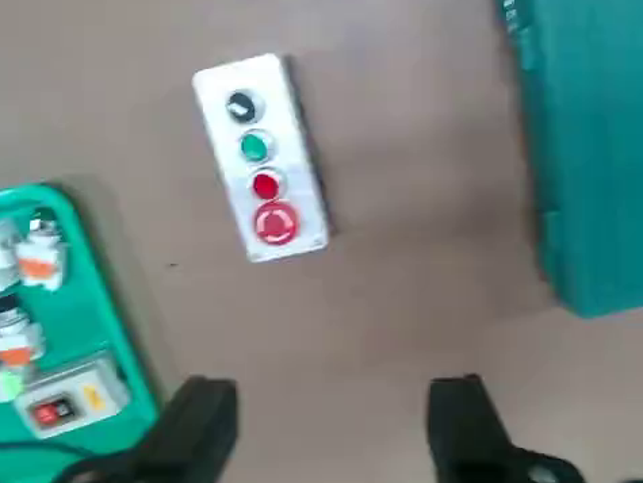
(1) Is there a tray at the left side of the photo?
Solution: Yes, there is.
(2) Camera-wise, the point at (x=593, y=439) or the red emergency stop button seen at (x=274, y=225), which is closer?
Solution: red emergency stop button seen at (x=274, y=225)
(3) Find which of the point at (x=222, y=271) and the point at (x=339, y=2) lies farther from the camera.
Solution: point at (x=222, y=271)
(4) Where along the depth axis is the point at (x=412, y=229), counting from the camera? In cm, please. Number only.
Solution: 52.3
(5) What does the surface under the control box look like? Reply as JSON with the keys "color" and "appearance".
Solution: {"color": "brown", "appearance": "flat and plain"}
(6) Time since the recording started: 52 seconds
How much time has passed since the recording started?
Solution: 52 seconds have passed since the recording started.
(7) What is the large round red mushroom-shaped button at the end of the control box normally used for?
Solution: Stopping a machine in an emergency
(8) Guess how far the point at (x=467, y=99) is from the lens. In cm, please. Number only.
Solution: 47.5
